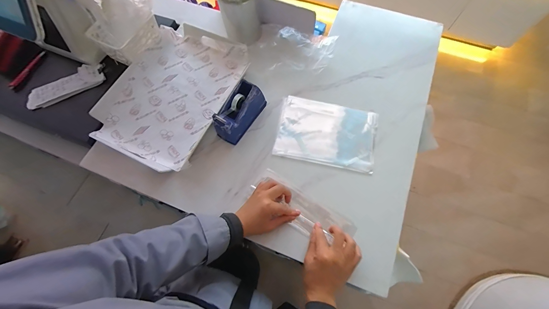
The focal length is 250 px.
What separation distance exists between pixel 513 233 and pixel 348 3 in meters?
1.53

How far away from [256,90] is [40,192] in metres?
1.69

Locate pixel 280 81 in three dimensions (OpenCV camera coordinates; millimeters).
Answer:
(15, -188, 639)

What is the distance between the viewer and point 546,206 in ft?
4.44

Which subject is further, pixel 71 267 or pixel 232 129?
pixel 232 129

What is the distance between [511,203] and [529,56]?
1.05 m

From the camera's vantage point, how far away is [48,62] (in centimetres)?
65.3

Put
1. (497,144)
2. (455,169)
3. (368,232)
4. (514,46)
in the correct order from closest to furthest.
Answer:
1. (368,232)
2. (455,169)
3. (497,144)
4. (514,46)

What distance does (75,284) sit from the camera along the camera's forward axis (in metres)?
0.28

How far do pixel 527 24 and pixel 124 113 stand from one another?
7.338 feet

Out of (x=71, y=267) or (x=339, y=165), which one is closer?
(x=71, y=267)

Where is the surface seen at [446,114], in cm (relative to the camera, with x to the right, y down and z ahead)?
(118.2, -27.6, 169.3)

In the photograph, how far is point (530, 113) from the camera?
4.917 feet

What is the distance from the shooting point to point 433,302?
1.19 m

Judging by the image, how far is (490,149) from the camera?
1551 mm

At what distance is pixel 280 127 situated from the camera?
0.60m

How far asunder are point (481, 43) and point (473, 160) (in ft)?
3.04

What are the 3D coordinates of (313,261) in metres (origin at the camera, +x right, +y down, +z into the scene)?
(0.070, 0.193, 0.445)

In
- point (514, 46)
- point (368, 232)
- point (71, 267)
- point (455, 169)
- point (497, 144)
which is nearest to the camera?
point (71, 267)

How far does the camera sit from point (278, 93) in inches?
24.88

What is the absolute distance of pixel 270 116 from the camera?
2.005 ft

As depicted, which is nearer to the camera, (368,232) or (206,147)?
(368,232)

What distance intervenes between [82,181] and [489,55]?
2.85 meters
